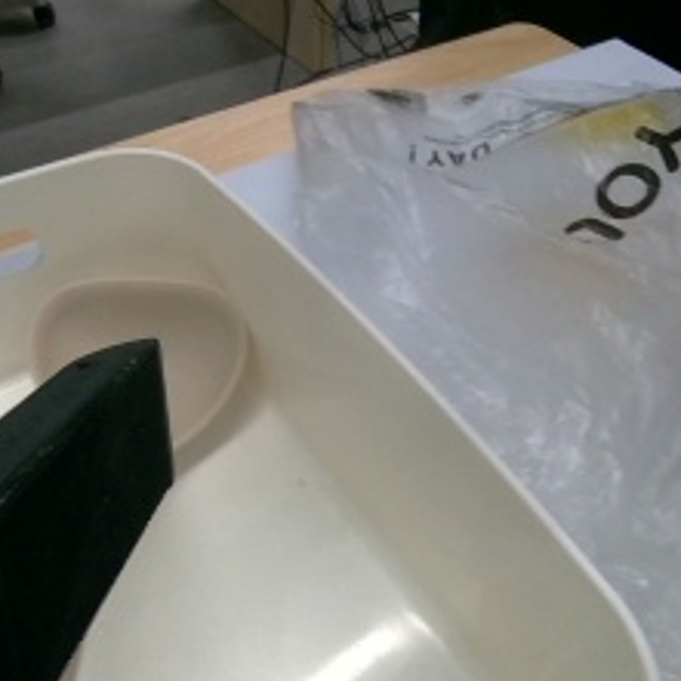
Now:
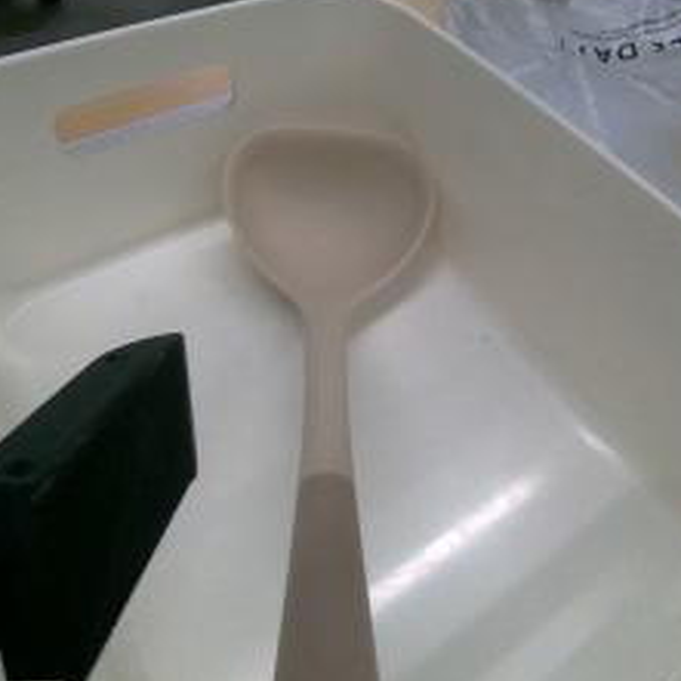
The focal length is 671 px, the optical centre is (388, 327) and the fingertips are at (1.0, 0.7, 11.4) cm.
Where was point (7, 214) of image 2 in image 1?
out of view
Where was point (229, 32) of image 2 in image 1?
[23, 200]
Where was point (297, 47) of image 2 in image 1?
[101, 205]
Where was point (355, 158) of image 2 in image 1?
[166, 308]
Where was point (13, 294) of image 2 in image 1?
out of view
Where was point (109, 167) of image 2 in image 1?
out of view
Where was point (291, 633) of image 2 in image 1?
out of view
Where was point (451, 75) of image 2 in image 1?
[236, 232]
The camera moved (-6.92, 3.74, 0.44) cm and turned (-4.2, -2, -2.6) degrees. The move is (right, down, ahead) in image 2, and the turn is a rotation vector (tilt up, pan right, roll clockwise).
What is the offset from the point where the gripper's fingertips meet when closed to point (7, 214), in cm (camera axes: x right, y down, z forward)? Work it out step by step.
Same point in image 1: out of view, so can't triangulate
Depth by eye ≈ 24.4 cm
Right of the camera = (x - centre x) · depth / focal length = (7 - 388) · 24.4 / 671 = -13.9 cm
Down from the camera = (y - centre y) · depth / focal length = (214 - 327) · 24.4 / 671 = -4.1 cm
Offset = (right, down, depth) - fingertips = (-13.9, -4.1, 24.4) - (1.0, 0.7, 11.4) = (-14.9, -4.8, 13.0) cm
Between the fingers? no
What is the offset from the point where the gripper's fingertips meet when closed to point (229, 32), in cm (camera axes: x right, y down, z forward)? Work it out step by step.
Same point in image 1: (23, 200)
Lens distortion: small
Corrected for the turn = (23, 200) rotated by (4.2, 2, 2.6) degrees = (54, 135)
Shift in x = 54 - 229 = -175 px
Pixels from centre = 54 - 388 = -334 px
Depth = (focal length · move right - pixels from centre · move ahead) / shift = (671 · (-6.92) - (-334) · 0.44) / (-175) = (-4643.32 - (-146.96)) / (-175) = -4496.36 / (-175) = 25.7 cm
Right of the camera = (x - centre x) · depth / focal length = (229 - 388) · 25.7 / 671 = -6.1 cm
Down from the camera = (y - centre y) · depth / focal length = (32 - 327) · 25.7 / 671 = -11.3 cm
Offset = (right, down, depth) - fingertips = (-6.1, -11.3, 25.7) - (1.0, 0.7, 11.4) = (-7.1, -12.0, 14.3) cm
Between the fingers? no
